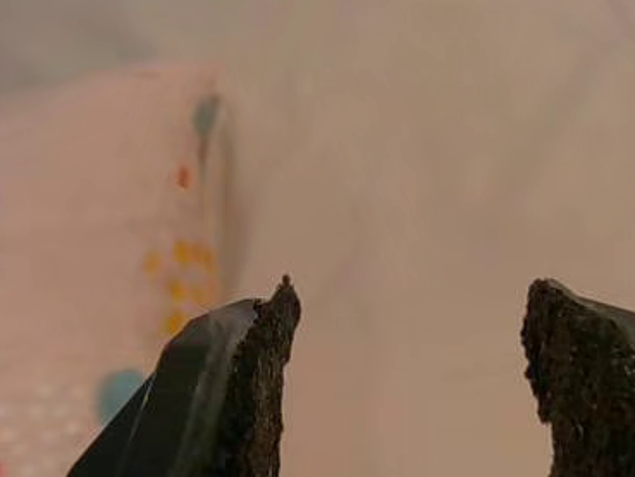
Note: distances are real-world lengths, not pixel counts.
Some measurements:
Let me check the distance from point [267, 57] to point [592, 198].
Answer:
31.2 cm.
For this image, is the camera closer to point [267, 57] or not, when compared with point [592, 198]? Yes or no?
Answer:
No.
closest to cam between point [525, 21] and point [269, 439]?
Answer:
Point [269, 439].
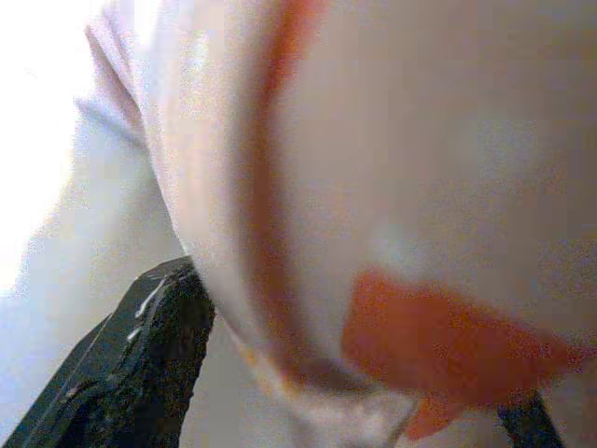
Let me check the distance from point [363, 63] to point [99, 386].
Answer:
6.1 cm.
